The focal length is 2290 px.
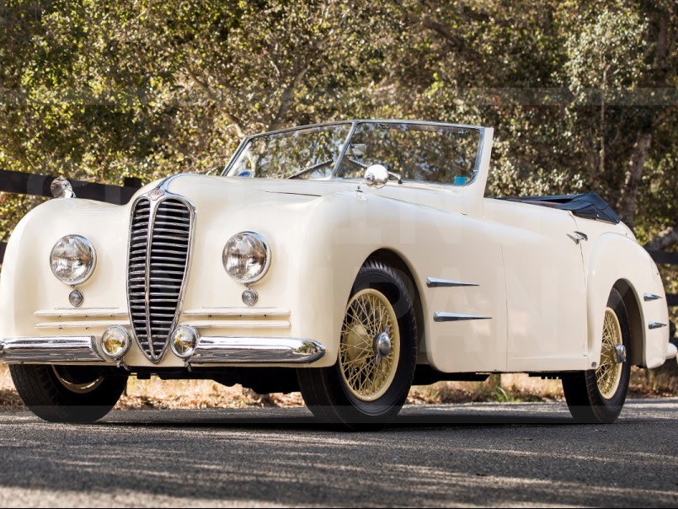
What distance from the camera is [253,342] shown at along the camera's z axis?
11311mm

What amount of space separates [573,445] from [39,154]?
18872 mm

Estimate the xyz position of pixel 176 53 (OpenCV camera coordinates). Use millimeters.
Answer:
(-2117, -2616, 29851)

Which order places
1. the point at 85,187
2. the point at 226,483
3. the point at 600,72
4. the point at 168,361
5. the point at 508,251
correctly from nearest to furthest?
the point at 226,483
the point at 168,361
the point at 508,251
the point at 85,187
the point at 600,72

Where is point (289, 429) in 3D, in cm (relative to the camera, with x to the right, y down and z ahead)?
(-27, 97, 1269)

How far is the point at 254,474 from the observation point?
8.36m

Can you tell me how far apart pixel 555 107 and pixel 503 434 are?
25512 millimetres

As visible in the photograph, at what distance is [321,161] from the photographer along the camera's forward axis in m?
15.4

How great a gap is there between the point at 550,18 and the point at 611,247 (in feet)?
77.3

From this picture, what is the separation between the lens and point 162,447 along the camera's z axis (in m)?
10.1

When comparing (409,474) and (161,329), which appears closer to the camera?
(409,474)

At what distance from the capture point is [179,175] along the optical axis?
40.9 ft

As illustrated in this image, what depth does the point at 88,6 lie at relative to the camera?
2944 cm

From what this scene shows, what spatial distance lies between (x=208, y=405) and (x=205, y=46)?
40.1 feet

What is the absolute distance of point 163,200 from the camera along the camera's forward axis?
12.2 metres

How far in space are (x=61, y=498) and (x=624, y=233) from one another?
38.7 feet

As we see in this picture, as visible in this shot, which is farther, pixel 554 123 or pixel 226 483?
pixel 554 123

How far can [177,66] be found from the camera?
30.3 m

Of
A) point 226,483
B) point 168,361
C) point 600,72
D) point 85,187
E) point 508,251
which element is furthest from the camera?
point 600,72

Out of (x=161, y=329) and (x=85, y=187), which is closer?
(x=161, y=329)

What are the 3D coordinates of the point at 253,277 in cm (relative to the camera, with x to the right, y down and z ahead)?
(-43, 12, 1162)

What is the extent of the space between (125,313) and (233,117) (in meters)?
21.1

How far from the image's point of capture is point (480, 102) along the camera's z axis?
127ft
